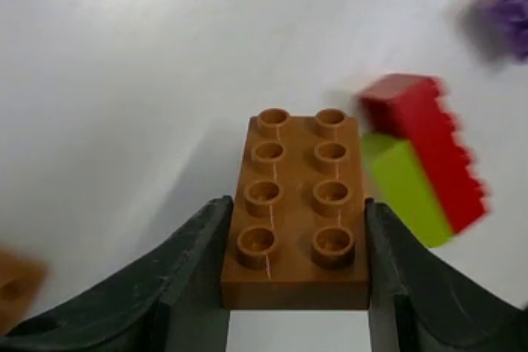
(1) Is the width of the orange-brown studded plastic brick at (298,244) greater than 1 cm?
Solution: yes
(2) Which way, up or down in the image, would the orange-brown studded plastic brick at (298,244) have to slide to end up at the green block at (391,163)?
Solution: up
(3) To get the green block at (391,163) to the horizontal middle of the wrist-camera image, which way does it need to be moved sideways?
Solution: left
(4) Getting the green block at (391,163) to the orange-brown studded plastic brick at (298,244) means moving it which way on screen, right or left?
Solution: left
(5) Suppose the orange-brown studded plastic brick at (298,244) doesn't move. Would the green block at (391,163) have to travel farther from the camera or closer to the camera to reach it?
Solution: closer
